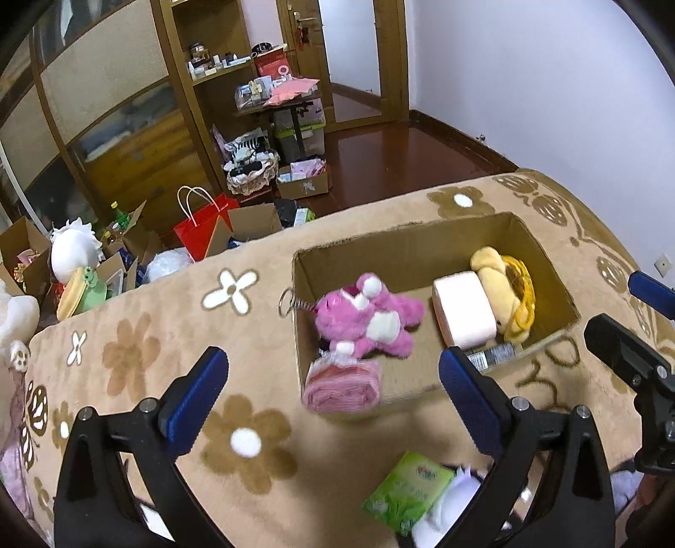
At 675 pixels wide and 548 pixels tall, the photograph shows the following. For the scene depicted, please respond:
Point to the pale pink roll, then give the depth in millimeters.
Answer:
(461,315), 232 millimeters

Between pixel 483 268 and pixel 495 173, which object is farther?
pixel 495 173

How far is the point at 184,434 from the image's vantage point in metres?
0.06

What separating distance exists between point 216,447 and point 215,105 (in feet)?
4.65

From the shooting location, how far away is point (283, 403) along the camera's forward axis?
25.5 cm

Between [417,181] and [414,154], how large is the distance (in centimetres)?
33.7

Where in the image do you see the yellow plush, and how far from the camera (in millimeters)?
[505, 290], 222 millimeters

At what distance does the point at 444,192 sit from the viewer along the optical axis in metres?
0.42

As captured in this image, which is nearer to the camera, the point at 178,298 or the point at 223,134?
the point at 178,298

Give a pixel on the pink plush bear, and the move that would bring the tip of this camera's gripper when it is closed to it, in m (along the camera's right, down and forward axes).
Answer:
[367, 316], offset (0.029, 0.001, 0.090)

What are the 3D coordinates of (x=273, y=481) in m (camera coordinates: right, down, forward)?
(-0.062, 0.210, 0.199)

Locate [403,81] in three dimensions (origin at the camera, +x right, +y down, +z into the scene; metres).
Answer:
(0.543, -1.511, 1.570)

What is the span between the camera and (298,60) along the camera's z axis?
124.3 cm

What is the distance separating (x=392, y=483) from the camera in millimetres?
168

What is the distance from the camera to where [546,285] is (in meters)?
0.19

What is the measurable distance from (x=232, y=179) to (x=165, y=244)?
1.748 ft

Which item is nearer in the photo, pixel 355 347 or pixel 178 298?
pixel 355 347

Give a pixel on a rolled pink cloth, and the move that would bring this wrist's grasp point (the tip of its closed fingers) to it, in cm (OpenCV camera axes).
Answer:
(342, 385), offset (0.5, 2.5, 0.2)

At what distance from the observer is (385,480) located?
17.3 centimetres

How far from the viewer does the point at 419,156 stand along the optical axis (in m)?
1.46

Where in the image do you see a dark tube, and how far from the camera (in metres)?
[491,354], 0.202 metres

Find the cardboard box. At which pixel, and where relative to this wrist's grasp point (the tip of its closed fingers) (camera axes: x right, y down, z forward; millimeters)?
(404, 249), offset (71, -61, 125)

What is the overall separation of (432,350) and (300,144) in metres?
1.18
